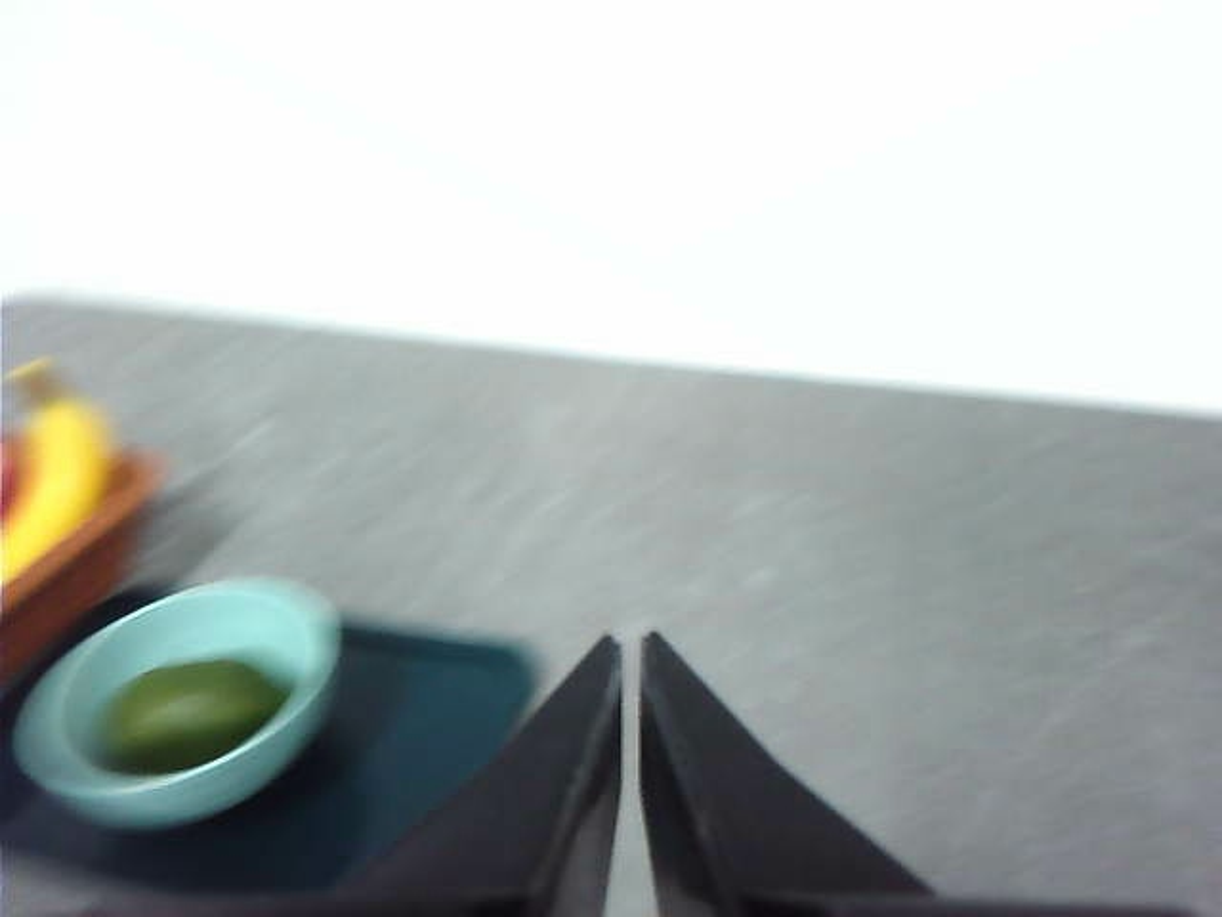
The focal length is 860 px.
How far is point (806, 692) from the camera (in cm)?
44.8
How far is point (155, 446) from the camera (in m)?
0.661
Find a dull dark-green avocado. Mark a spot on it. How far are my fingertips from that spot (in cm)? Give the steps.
Where the fingertips would meet: pixel (632, 662), depth: about 12.3 cm
Dull dark-green avocado: pixel (188, 709), depth: about 38.2 cm
Forward = object depth - fingertip depth = 38.2 - 12.3 = 25.9 cm
Right of the fingertips: about -19.4 cm
Down from the fingertips: about 8.2 cm
Straight-line distance = sqrt(forward^2 + right^2 + down^2) = sqrt(25.9^2 + (-19.4)^2 + 8.2^2) = 33.4 cm
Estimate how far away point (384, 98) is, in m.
0.698
